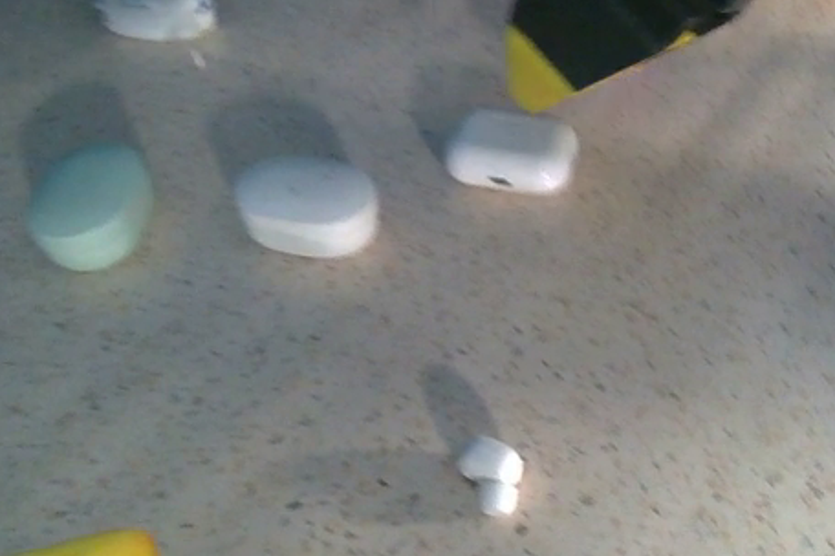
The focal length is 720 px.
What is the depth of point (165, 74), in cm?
38.7
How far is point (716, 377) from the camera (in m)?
0.268
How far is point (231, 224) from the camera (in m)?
0.314
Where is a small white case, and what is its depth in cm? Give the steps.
Pixel: (498, 150)
Endpoints: (450, 143), (573, 161)
Apparent size = √((573 − 450)² + (161 − 143)²) = 124 px
Actual size ≈ 5.6 cm
Depth = focal length × actual size ÷ apparent size = 720 × 5.6 ÷ 124 = 32.5 cm
